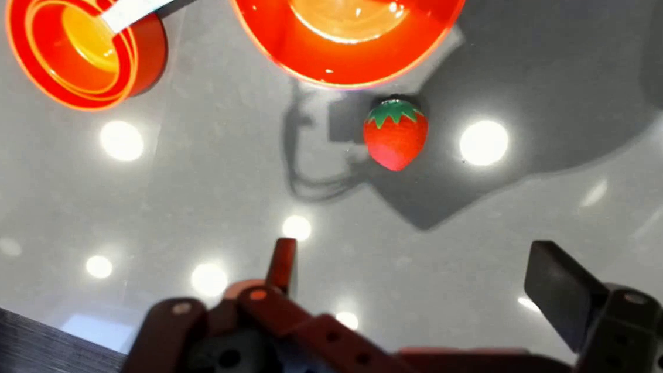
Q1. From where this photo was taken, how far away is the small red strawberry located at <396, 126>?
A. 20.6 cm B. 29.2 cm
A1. B

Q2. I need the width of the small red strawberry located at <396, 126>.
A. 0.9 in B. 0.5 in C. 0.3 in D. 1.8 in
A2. D

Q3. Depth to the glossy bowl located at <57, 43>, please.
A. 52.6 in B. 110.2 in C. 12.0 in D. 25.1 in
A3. C

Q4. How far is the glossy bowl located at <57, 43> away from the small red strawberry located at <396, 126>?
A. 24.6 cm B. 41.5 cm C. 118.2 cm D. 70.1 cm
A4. A

